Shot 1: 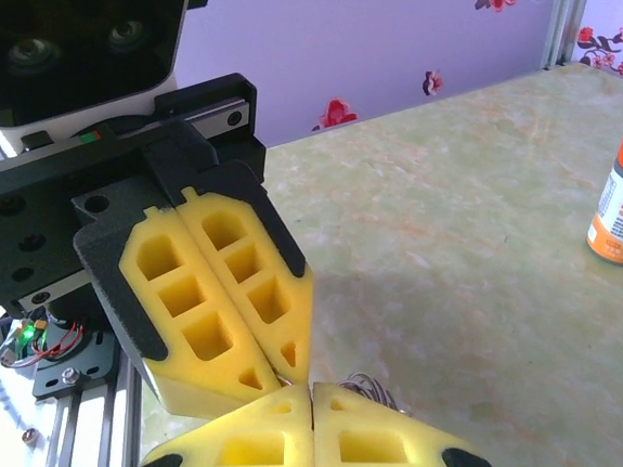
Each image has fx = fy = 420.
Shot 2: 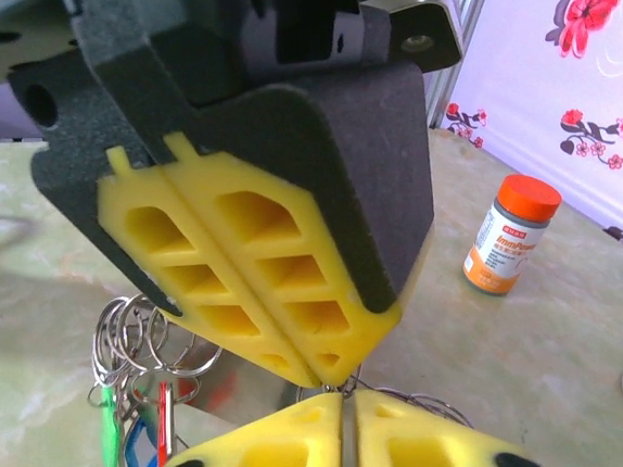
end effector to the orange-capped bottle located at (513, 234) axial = 27.4 centimetres
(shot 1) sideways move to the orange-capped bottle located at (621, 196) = right by 24.7 centimetres
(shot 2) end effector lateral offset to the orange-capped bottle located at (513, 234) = right by 15.1 centimetres
